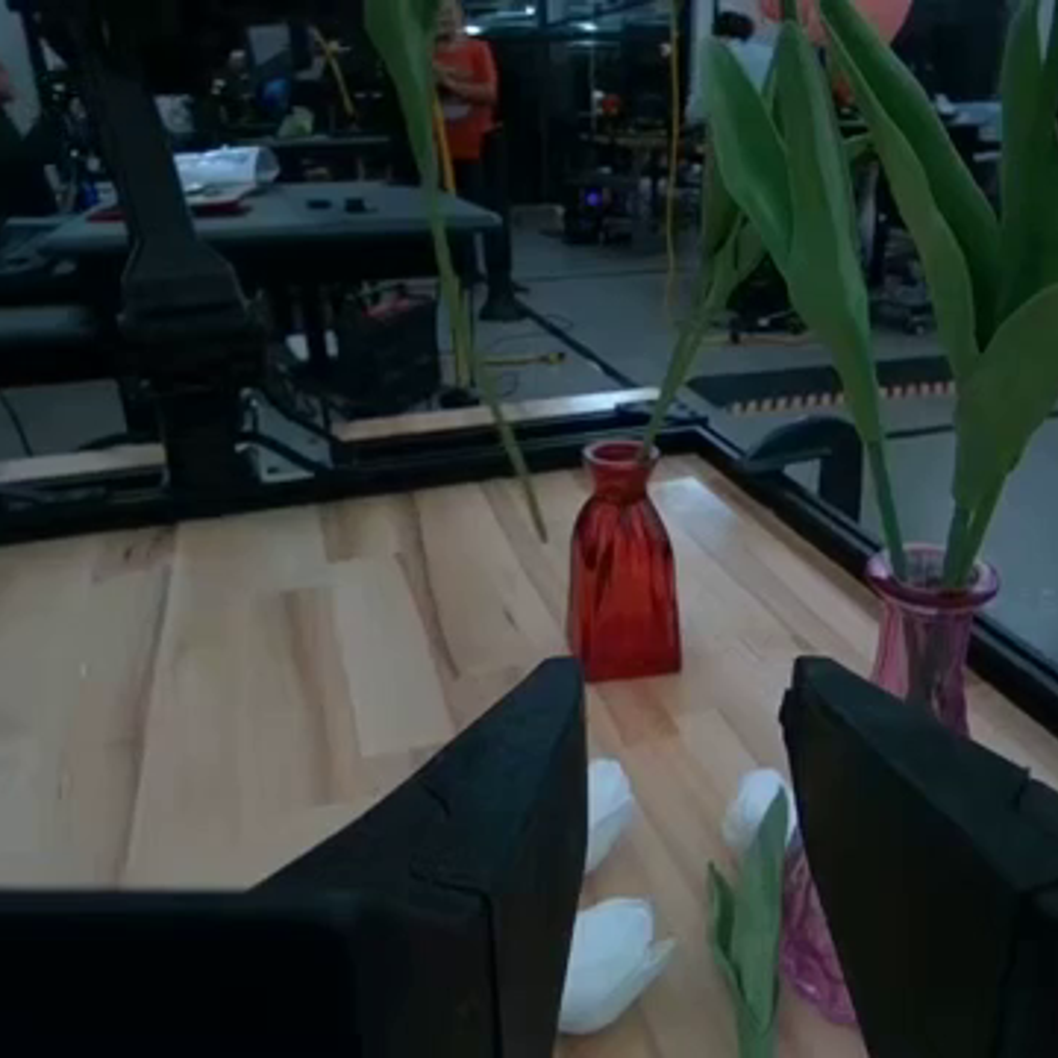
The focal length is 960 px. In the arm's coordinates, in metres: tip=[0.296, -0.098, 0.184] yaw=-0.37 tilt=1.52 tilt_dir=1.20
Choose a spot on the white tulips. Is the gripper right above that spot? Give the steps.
White tulips: at (612, 956)
Spot straight below the gripper: below the picture
Error right in the picture ≈ -0.012 m
Error up in the picture ≈ 0.122 m
Picture right, in the arm's axes = (cos(yaw), sin(yaw)) = (cos(-0.37), sin(-0.37)) = (0.932, -0.362)
Picture up, in the arm's axes = (-sin(yaw), cos(yaw)) = (0.362, 0.932)
Move = error right × picture right + error up × picture up = -0.012 × (0.932, -0.362) + 0.122 × (0.362, 0.932) = (0.033, 0.118) m
New position = tip + move = (0.296, -0.098) + (0.033, 0.118) = (0.329, 0.020) m
Length of the move = √(0.033² + 0.118²) = 0.123 m
Lined up (within 0.02 m)? 0.123 ≥ 0.02, so no
